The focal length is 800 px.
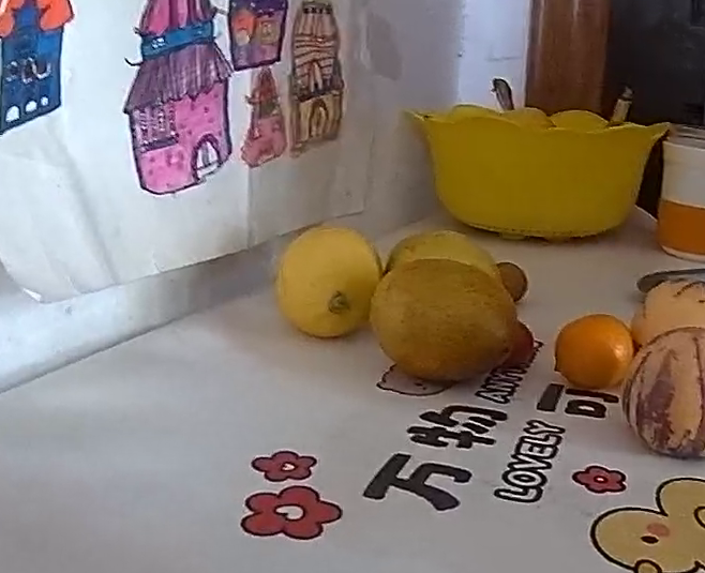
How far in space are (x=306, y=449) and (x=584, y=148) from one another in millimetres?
376

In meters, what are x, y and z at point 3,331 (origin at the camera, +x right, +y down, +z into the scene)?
(-0.141, 0.010, 0.300)

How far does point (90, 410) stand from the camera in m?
0.281

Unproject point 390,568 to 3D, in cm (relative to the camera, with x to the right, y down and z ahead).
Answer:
(0.9, 7.6, 20.5)

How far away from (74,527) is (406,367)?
0.520 feet

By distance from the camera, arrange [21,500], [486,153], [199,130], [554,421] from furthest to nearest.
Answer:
1. [486,153]
2. [199,130]
3. [554,421]
4. [21,500]

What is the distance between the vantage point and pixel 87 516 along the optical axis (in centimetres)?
21.7

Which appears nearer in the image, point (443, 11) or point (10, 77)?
point (10, 77)

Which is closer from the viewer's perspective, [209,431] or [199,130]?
[209,431]

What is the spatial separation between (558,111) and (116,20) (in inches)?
20.13

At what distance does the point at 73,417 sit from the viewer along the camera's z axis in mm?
274

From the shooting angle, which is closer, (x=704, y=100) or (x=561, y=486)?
(x=561, y=486)

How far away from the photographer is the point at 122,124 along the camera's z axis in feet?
1.144

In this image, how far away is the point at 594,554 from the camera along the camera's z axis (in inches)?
8.18

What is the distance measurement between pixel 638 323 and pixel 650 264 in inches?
10.05

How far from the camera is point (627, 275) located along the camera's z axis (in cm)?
52.5

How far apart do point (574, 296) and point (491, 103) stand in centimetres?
35.1

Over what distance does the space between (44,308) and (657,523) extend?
9.97 inches

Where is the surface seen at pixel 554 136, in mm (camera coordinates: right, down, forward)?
(140, -112, 556)

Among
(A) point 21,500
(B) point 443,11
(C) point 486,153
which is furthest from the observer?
(B) point 443,11

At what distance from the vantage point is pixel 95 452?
0.828 feet

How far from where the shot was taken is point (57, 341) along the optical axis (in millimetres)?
328

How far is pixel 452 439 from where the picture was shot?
0.928 feet
